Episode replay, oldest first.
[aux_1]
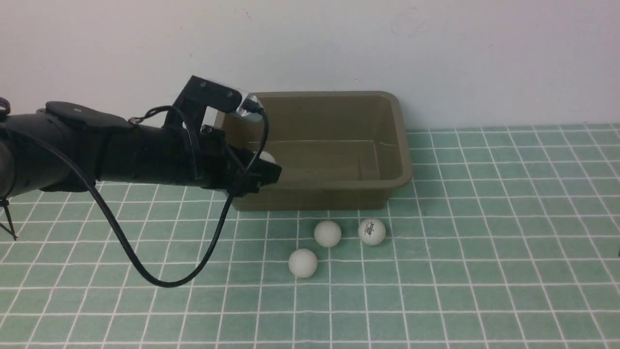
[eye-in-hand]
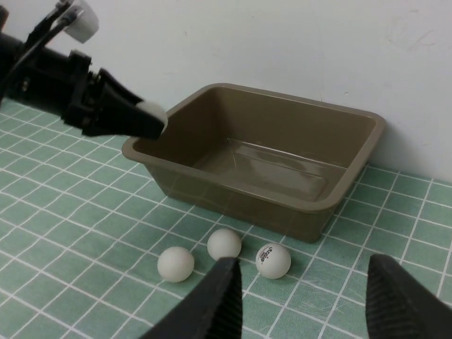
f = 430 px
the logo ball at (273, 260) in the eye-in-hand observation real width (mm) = 41
